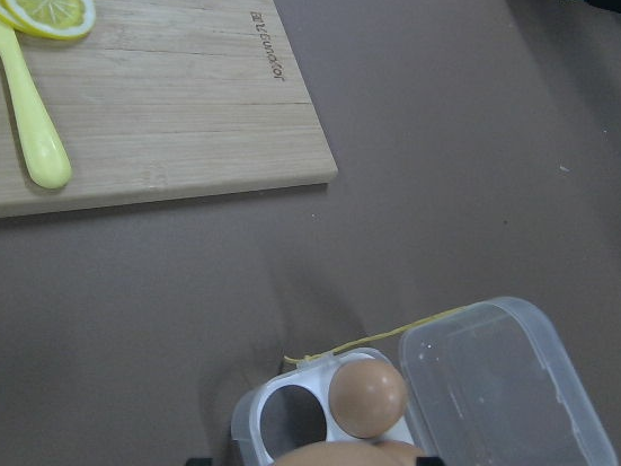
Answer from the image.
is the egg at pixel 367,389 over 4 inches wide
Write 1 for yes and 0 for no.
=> 0
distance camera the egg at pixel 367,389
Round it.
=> 11 inches
